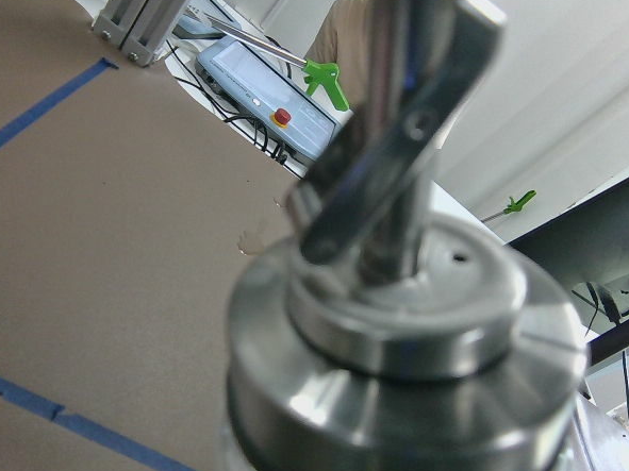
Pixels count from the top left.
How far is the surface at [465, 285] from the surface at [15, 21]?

49.4cm.

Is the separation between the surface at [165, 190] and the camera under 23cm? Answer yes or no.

No.

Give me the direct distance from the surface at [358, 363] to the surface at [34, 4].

53.0cm.

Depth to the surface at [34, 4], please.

48.5cm.

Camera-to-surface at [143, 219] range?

40.6cm.

